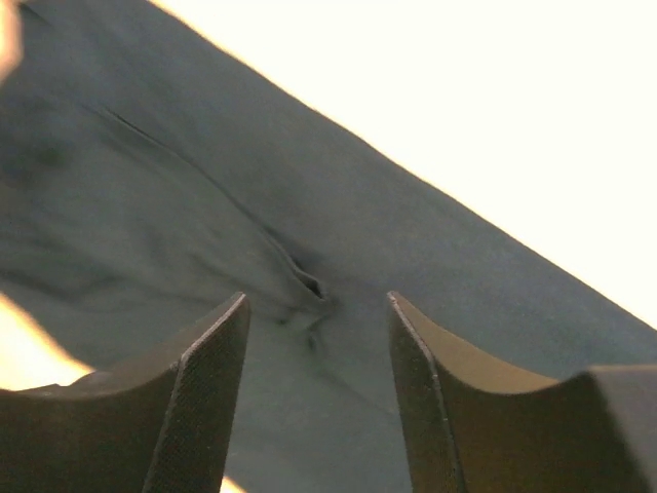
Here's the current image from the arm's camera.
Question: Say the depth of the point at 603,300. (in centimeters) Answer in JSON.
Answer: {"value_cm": 24.1}

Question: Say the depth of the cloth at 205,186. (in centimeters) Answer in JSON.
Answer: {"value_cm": 26.0}

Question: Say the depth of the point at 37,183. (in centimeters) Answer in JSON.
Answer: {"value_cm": 25.5}

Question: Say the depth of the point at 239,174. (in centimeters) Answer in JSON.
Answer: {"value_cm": 25.9}

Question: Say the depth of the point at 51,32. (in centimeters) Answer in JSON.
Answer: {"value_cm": 26.1}

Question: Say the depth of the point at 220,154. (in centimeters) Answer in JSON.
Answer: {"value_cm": 26.0}

